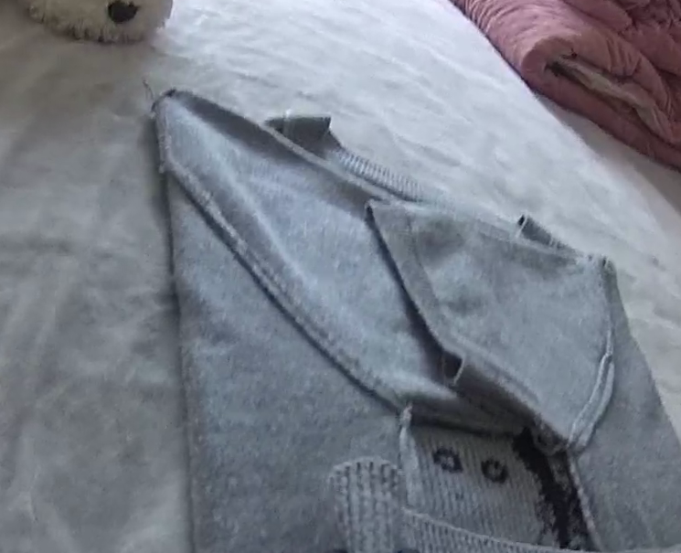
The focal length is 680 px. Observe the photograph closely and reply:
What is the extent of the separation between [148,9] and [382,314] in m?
0.280

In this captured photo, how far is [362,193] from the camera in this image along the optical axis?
37.8 cm

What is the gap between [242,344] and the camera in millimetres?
236

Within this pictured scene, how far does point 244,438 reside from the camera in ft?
0.666

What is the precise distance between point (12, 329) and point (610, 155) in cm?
84.0

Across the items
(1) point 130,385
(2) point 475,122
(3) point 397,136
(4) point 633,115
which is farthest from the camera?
(4) point 633,115

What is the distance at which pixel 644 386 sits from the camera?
0.372 m

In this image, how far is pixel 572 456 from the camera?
28.7 cm

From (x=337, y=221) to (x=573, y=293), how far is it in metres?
0.172

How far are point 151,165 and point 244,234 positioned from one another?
2.85 inches

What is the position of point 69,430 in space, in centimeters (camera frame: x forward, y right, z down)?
(19.3, -8.3, 4.4)

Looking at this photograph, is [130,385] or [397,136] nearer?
[130,385]

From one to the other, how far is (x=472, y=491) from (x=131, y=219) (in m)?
0.179

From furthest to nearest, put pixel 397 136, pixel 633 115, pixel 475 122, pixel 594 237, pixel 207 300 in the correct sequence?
1. pixel 633 115
2. pixel 475 122
3. pixel 594 237
4. pixel 397 136
5. pixel 207 300

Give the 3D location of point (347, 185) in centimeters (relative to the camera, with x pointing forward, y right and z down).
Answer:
(37.7, 0.4, -5.1)

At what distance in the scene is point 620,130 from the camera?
1023 millimetres

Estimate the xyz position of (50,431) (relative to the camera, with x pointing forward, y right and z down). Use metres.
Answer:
(0.190, -0.088, 0.044)

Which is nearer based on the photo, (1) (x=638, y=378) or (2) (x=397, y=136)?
(1) (x=638, y=378)

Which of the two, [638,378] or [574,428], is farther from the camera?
[638,378]

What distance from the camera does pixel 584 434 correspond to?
303 millimetres

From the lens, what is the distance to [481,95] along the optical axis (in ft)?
2.468

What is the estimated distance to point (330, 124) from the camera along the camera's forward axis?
46.5 centimetres

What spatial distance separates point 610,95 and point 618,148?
91mm
